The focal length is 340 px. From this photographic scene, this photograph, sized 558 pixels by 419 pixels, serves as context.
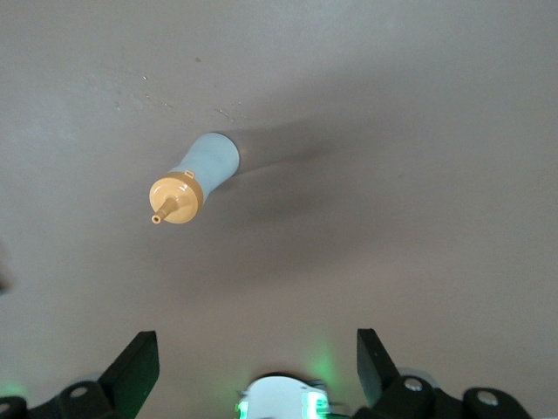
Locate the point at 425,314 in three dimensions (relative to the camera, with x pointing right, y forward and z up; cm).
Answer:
(24.7, 57.6, -17.8)

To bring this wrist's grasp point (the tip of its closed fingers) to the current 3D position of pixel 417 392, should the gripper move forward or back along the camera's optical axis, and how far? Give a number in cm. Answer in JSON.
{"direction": "back", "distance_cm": 6.4}

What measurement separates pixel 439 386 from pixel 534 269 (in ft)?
0.97

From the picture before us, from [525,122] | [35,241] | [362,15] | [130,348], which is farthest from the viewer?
[35,241]

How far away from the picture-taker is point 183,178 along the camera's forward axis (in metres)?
0.35

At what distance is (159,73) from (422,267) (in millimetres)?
483

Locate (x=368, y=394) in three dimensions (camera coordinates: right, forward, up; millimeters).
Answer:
(34, 132, -72)

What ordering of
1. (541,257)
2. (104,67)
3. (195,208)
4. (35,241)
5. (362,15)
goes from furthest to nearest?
(35,241), (541,257), (104,67), (362,15), (195,208)

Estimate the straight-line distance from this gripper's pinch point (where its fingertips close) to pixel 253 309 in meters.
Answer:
0.47

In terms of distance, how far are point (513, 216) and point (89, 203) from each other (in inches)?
25.82

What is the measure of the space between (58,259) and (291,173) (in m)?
0.47

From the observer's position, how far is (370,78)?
42.3 centimetres

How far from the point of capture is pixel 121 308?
65.3 cm

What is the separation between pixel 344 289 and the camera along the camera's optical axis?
0.57 metres

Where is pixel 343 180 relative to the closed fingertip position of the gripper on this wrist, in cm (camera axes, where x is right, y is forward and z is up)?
(10.0, 32.3, 10.4)

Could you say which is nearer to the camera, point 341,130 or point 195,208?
point 195,208

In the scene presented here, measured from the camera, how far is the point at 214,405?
755 millimetres

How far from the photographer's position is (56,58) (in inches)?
18.00

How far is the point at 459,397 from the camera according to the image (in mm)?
623

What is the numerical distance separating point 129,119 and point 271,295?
36.4 cm

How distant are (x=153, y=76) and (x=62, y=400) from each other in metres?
0.44

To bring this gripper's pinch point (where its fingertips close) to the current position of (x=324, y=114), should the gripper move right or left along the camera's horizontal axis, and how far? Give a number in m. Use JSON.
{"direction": "right", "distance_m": 0.069}

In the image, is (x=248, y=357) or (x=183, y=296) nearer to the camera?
(x=183, y=296)

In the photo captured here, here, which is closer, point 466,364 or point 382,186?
point 382,186

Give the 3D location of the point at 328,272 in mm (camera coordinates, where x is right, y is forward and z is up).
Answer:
(78, 560, -102)

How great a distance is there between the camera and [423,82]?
41.7 cm

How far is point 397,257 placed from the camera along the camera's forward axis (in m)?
0.53
